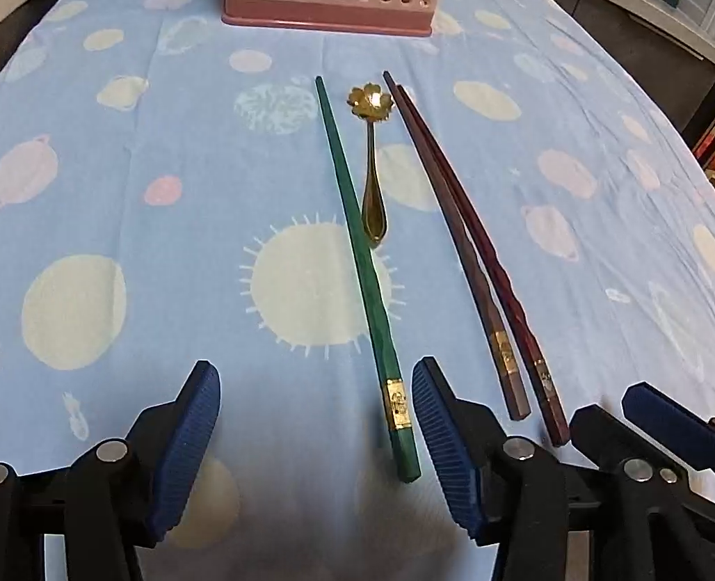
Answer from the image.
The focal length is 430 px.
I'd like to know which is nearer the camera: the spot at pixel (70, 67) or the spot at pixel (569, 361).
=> the spot at pixel (569, 361)
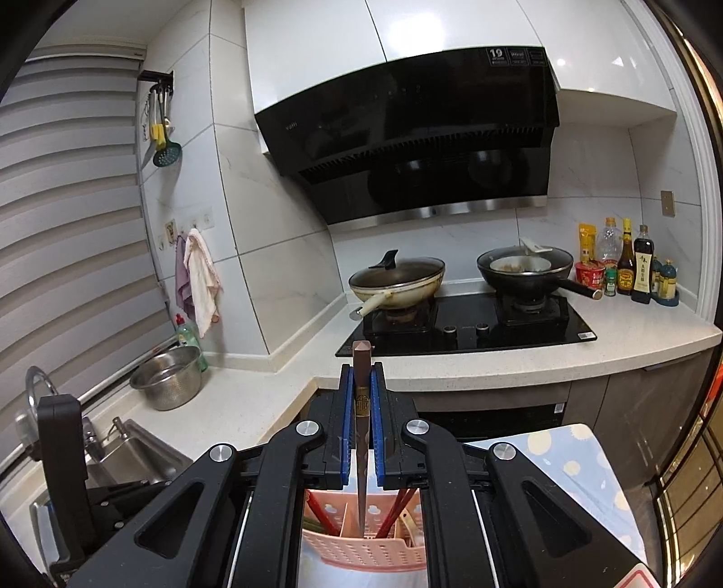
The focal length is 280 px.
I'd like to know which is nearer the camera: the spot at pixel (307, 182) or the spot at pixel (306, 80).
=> the spot at pixel (306, 80)
